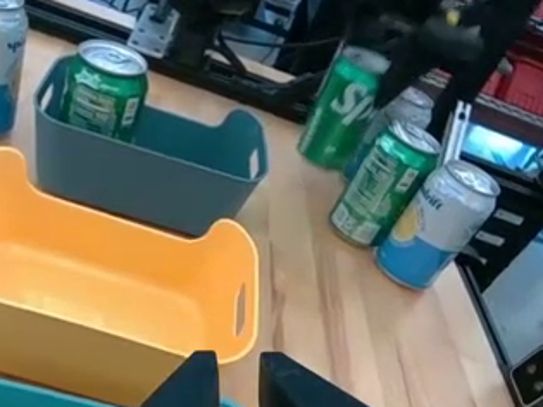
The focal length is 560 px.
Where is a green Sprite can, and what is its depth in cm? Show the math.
Pixel: (342, 111)
Edges: (320, 164), (369, 50)
Span in the image = sqrt((369 - 320)^2 + (164 - 50)^2) = 124 px
Physical span: about 14.1 cm
Depth = focal length * physical span / span in the image = 560 * 14.1 / 124 = 63.7 cm
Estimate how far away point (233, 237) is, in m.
0.41
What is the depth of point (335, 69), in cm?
60.7
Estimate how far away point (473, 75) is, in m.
0.74
